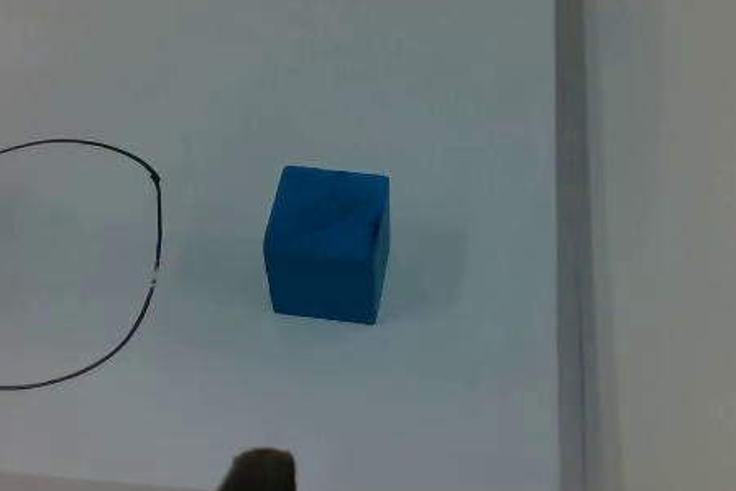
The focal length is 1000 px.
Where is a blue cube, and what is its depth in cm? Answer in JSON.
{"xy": [327, 243], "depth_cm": 42.7}
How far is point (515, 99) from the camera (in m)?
0.556
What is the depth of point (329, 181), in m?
0.450
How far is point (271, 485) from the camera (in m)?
0.105
